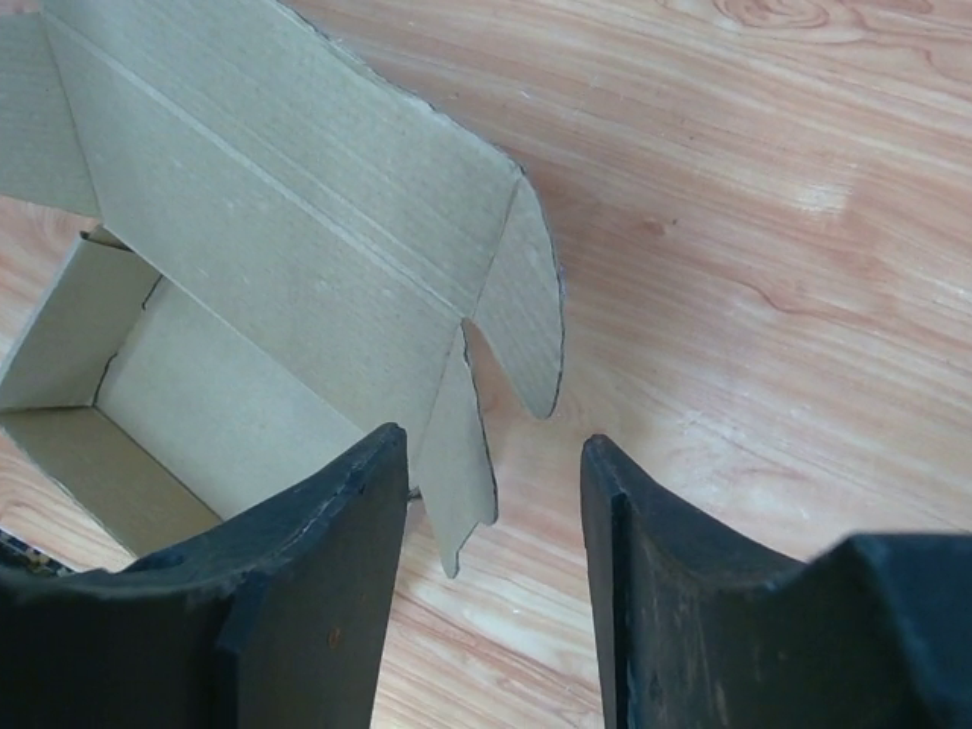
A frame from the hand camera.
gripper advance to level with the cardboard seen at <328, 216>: 6.4 centimeters.
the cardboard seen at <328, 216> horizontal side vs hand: Left.
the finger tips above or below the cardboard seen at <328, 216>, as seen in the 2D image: Below.
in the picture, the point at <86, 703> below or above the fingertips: Below.
